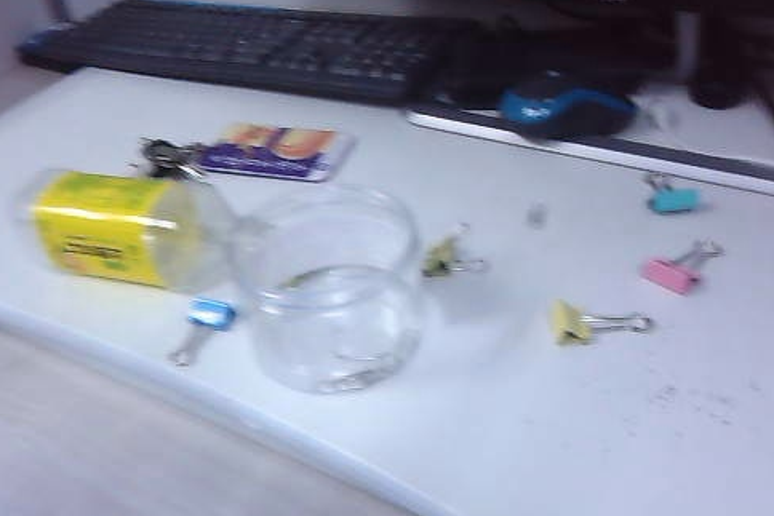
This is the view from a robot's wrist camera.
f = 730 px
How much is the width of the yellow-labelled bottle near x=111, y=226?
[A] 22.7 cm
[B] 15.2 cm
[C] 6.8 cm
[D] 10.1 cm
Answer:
[C] 6.8 cm
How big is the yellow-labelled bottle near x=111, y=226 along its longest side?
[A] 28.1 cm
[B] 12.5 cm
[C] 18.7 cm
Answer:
[B] 12.5 cm
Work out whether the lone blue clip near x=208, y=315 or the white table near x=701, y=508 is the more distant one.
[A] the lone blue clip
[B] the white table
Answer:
[A] the lone blue clip
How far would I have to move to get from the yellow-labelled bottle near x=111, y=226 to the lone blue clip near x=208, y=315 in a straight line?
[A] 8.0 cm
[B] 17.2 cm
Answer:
[A] 8.0 cm
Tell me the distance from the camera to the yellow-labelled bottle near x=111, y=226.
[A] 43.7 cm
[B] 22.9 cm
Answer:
[A] 43.7 cm
